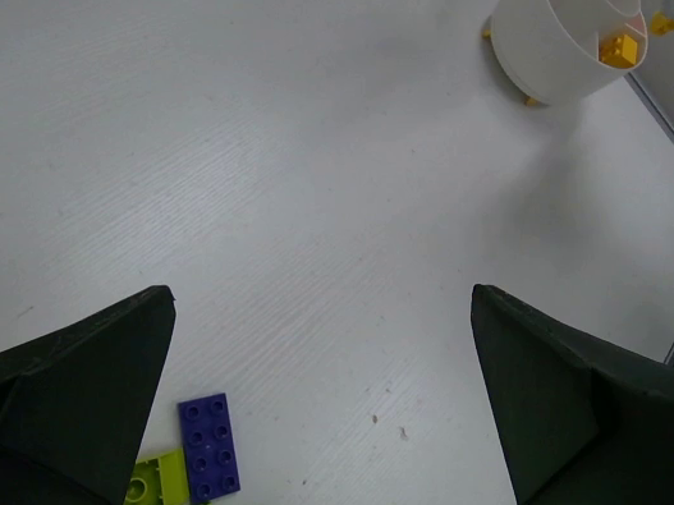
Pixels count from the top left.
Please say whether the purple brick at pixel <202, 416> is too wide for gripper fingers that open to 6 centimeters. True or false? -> False.
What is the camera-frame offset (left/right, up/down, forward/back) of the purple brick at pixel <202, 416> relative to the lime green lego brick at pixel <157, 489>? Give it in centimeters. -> right 1.9; up 3.4; forward 2.9
